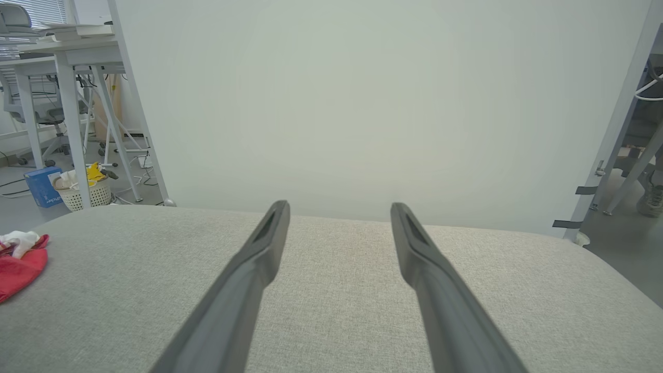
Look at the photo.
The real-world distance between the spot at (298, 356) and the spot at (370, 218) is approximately 19.8 in.
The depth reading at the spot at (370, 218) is 28.3 in.
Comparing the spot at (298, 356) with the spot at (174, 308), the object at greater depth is the spot at (174, 308).
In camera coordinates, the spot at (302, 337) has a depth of 10.2 in.
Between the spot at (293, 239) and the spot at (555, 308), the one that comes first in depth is the spot at (555, 308).
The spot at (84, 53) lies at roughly 34.2 in from the camera.
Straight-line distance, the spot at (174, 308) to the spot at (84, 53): 43.7 in.
